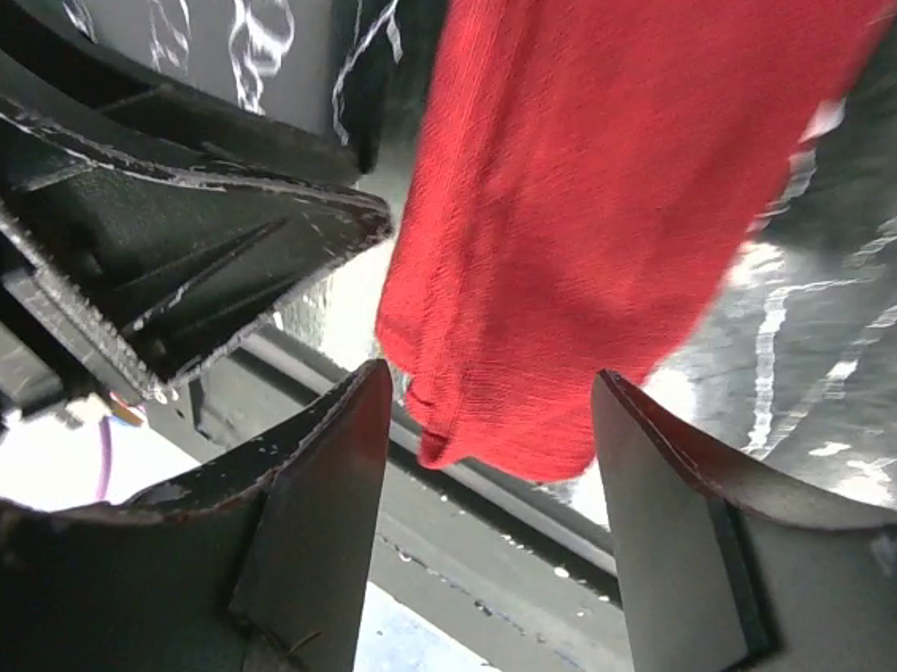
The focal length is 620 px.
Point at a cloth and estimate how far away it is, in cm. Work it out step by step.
Pixel: (635, 72)
Edges: (445, 28), (746, 228)
Apparent size = √((746 − 445)² + (228 − 28)²) = 361 px
True size ≈ 9.0 cm
Distance from the camera = focal length × true size ÷ apparent size = 620 × 9.0 ÷ 361 = 15.5 cm
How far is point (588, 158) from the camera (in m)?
0.157
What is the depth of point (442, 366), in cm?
20.1
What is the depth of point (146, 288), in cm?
15.2
